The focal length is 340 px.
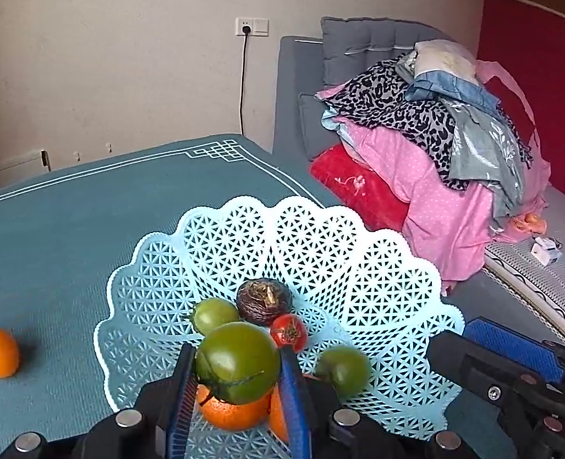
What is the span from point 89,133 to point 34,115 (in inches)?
9.91

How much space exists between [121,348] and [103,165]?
0.34 m

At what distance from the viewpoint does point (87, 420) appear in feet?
0.50

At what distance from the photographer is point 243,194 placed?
387 millimetres

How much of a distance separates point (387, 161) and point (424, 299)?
118.2 centimetres

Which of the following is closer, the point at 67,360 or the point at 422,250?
the point at 67,360

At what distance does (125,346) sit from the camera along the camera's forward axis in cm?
16.6

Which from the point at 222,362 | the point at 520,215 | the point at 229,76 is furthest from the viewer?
the point at 229,76

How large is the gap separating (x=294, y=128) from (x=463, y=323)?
1.55 metres

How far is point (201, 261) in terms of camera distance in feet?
0.80

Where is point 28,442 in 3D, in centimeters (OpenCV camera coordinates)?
(-5.8, 4.9, 5.0)

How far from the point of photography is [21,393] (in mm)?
151

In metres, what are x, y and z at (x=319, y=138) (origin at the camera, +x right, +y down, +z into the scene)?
(0.181, -0.433, 1.564)

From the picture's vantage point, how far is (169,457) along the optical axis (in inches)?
2.42

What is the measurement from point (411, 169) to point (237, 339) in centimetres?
121.7

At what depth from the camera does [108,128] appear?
1.22 m

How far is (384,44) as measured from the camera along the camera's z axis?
1.59m

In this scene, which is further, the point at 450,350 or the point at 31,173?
the point at 31,173

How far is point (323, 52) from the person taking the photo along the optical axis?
4.971 ft

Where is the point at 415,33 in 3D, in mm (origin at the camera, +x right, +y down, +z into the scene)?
(860, -1231, 1738)

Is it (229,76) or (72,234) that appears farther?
(229,76)

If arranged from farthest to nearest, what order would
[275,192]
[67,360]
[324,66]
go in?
[324,66] → [275,192] → [67,360]

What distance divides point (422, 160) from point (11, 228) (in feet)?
3.90
